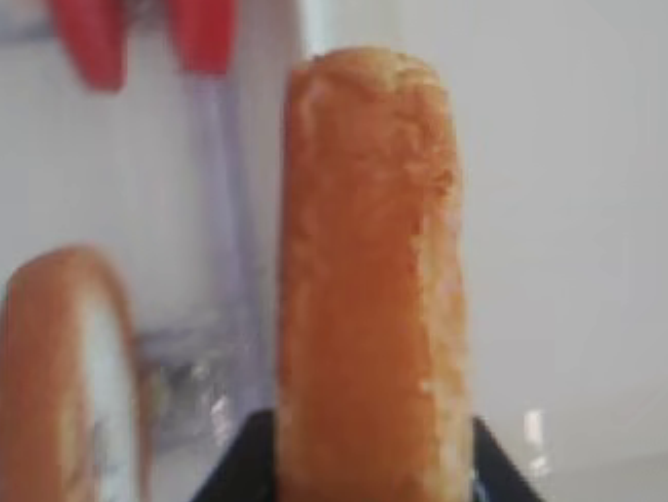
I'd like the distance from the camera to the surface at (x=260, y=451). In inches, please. 4.1 inches
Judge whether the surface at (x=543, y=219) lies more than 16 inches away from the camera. no
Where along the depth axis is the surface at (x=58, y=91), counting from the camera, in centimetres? 28.1 centimetres
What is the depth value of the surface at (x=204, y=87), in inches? 11.1 inches
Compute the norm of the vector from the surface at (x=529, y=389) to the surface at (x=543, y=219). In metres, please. 0.051 metres
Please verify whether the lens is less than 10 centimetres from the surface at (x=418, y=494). yes
